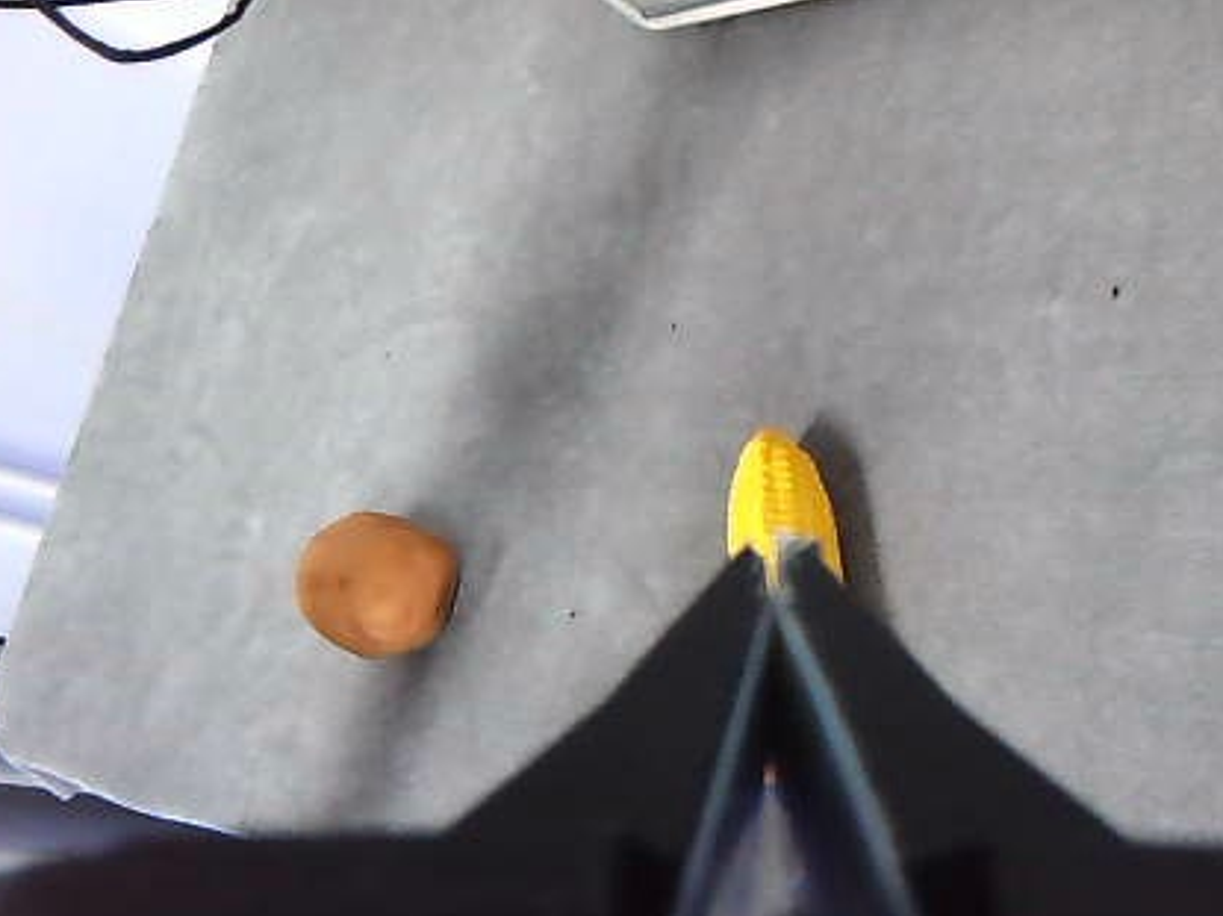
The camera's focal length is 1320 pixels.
Prompt: Imagine arms parked at each side of the frame. Which arm, right or left, would need to stretch more to reach the round brownish potato?
Response: right

Prompt: If something struck the round brownish potato on its right as seen in the photo, would the round brownish potato move toward the middle or the edge of the frame?
Response: the edge

